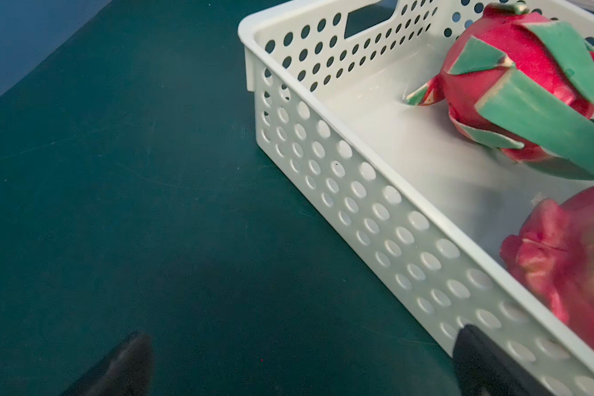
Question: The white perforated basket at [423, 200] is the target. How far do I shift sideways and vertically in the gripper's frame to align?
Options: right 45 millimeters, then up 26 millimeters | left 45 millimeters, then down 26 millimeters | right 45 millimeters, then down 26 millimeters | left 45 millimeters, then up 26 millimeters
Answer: right 45 millimeters, then up 26 millimeters

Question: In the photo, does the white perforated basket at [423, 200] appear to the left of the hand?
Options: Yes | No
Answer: No

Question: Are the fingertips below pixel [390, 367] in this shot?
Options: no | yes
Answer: no

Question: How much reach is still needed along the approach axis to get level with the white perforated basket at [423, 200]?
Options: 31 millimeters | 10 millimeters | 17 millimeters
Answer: 31 millimeters

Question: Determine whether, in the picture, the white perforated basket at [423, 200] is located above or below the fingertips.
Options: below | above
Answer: above

